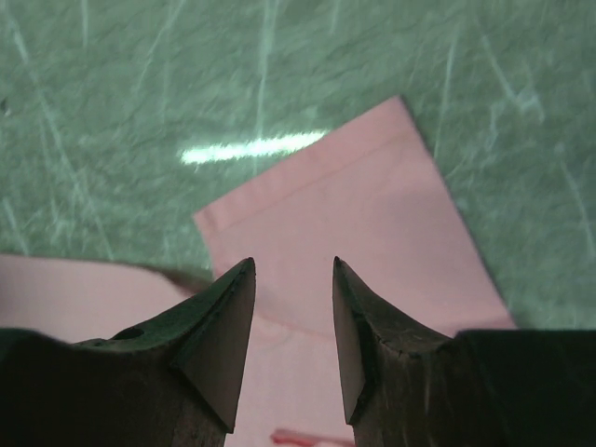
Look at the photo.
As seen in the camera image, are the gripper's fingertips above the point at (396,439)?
yep
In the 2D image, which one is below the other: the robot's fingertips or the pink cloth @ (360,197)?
the robot's fingertips
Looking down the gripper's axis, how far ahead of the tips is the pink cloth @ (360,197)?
~0.081 metres
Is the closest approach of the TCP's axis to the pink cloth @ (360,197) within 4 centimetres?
nope
